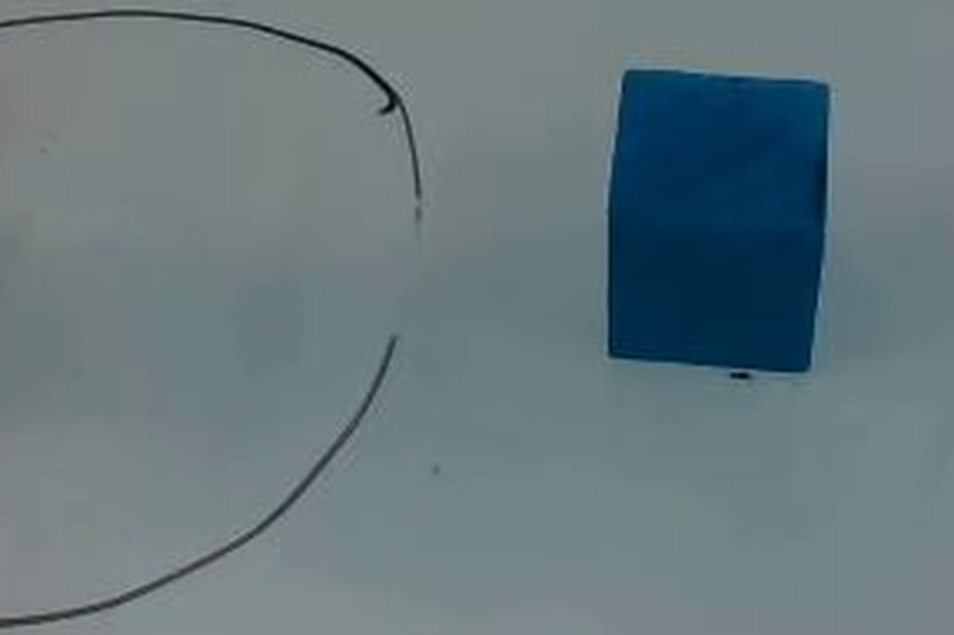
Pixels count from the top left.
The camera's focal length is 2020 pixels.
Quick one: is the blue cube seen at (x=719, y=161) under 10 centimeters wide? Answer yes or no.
yes

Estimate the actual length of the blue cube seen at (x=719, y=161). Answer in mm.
roughly 67 millimeters

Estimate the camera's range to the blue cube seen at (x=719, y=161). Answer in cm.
roughly 45.4 centimeters

